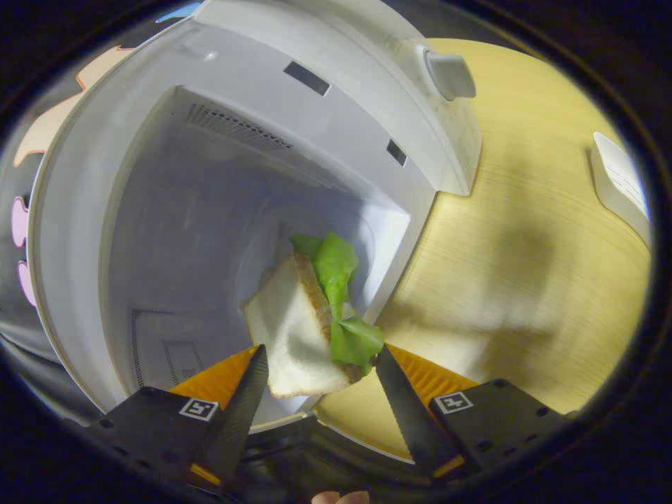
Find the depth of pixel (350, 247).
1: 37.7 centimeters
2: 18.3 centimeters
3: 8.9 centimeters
2
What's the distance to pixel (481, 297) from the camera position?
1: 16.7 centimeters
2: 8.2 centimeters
1
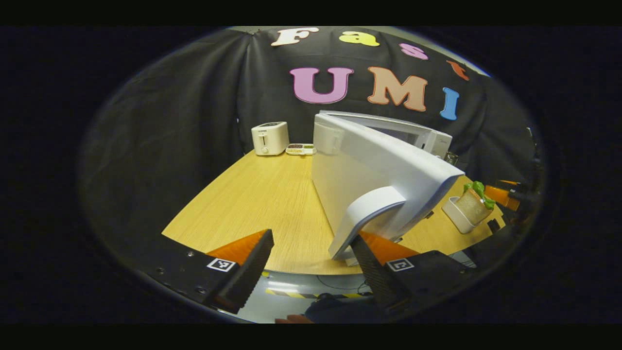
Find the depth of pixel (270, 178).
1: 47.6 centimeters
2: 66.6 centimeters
1
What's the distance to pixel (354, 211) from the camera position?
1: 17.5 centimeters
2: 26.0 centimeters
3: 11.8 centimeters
3
